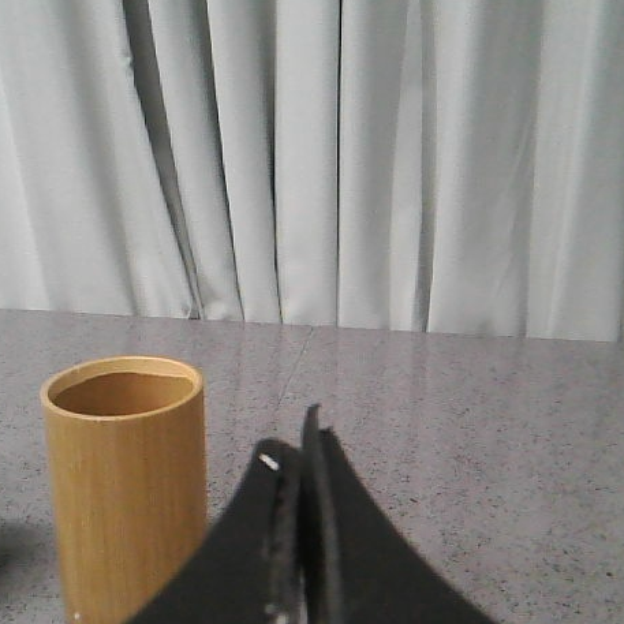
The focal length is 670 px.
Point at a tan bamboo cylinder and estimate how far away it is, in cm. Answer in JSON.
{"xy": [105, 443], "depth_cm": 31.4}
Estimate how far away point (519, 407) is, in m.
0.613
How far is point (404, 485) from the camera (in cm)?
49.2
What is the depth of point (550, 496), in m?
0.479
